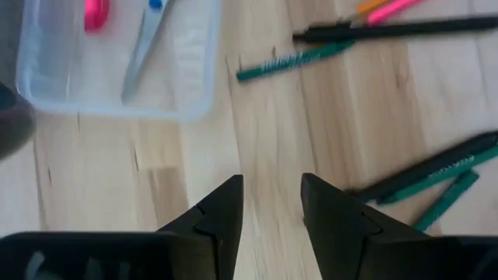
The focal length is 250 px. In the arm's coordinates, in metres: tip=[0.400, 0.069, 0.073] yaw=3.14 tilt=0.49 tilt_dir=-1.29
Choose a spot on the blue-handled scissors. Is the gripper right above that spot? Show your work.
Blue-handled scissors: at (154, 12)
Spot straight below the gripper: (280, 181)
Error right in the image: about -0.093 m
Error up in the image: about 0.130 m
Image right, in the arm's axes = (cos(yaw), sin(yaw)) = (cos(3.14), sin(3.14)) = (-1.000, 0.002)
Image up, in the arm's axes = (-sin(yaw), cos(yaw)) = (-0.002, -1.000)
Move = error right * image right + error up * image up = -0.093 * (-1.000, 0.002) + 0.130 * (-0.002, -1.000) = (0.093, -0.130) m
New position = tip + move = (0.400, 0.069) + (0.093, -0.130) = (0.493, -0.061) m
Length of the move = sqrt(0.093^2 + (-0.130)^2) = 0.160 m
Lined up (within 0.02 m)? 0.160 >= 0.02, so no
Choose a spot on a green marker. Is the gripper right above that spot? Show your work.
Green marker: at (285, 62)
Spot straight below the gripper: (280, 181)
Error right in the image: about 0.006 m
Error up in the image: about 0.086 m
Image right, in the arm's axes = (cos(yaw), sin(yaw)) = (cos(3.14), sin(3.14)) = (-1.000, 0.002)
Image up, in the arm's axes = (-sin(yaw), cos(yaw)) = (-0.002, -1.000)
Move = error right * image right + error up * image up = 0.006 * (-1.000, 0.002) + 0.086 * (-0.002, -1.000) = (-0.006, -0.086) m
New position = tip + move = (0.400, 0.069) + (-0.006, -0.086) = (0.394, -0.017) m
Length of the move = sqrt((-0.006)^2 + (-0.086)^2) = 0.086 m
Lined up (within 0.02 m)? 0.086 >= 0.02, so no
